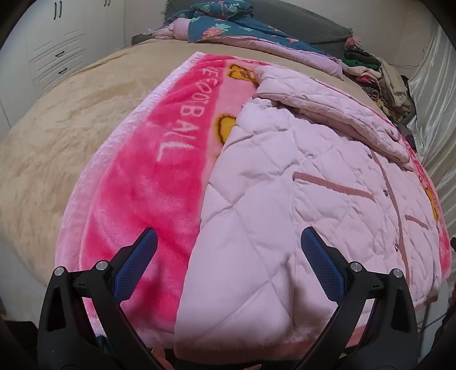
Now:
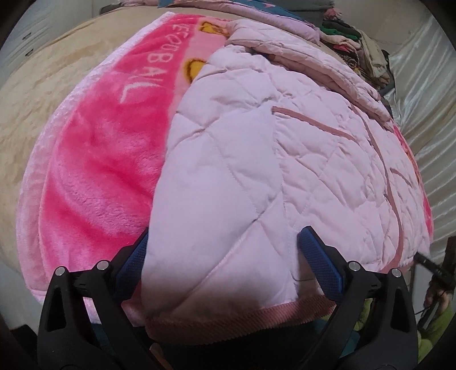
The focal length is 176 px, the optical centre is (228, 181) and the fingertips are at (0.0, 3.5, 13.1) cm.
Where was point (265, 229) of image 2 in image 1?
[274, 287]
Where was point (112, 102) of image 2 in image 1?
[149, 159]
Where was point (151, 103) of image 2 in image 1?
[185, 167]
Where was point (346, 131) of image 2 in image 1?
[361, 188]
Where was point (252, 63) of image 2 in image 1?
[277, 123]
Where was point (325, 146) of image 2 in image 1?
[337, 209]
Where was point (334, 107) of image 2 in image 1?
[353, 161]
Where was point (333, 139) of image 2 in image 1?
[347, 200]
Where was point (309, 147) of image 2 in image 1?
[323, 212]
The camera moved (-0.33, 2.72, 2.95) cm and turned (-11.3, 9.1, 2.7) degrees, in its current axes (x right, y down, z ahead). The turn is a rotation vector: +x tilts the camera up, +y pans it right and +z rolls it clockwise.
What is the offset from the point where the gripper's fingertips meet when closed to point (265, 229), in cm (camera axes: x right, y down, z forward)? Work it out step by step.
In image 1: (274, 287)
Lens distortion: too large to triangulate
Depth by eye ≈ 9.7 cm
Right of the camera = (x - centre x) · depth / focal length = (265 - 228) · 9.7 / 176 = 2.0 cm
Down from the camera = (y - centre y) · depth / focal length = (229 - 181) · 9.7 / 176 = 2.6 cm
From the fingertips = (right, down, depth) - fingertips = (2.0, 2.6, 9.7) - (0.0, 3.5, 13.1) = (2.0, -0.9, -3.4) cm
If I closed now, would that point be between the fingertips? maybe
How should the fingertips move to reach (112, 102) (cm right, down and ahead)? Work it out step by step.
In image 1: (149, 159)
Lens distortion: too large to triangulate
Depth by eye ≈ 15.0 cm
Right of the camera ≈ -12.9 cm
Down from the camera ≈ -8.8 cm
From the fingertips = (right, down, depth) - fingertips = (-12.9, -8.8, 15.0) - (0.0, 3.5, 13.1) = (-12.9, -12.3, 1.9) cm
If I closed now, would that point be between the fingertips? no
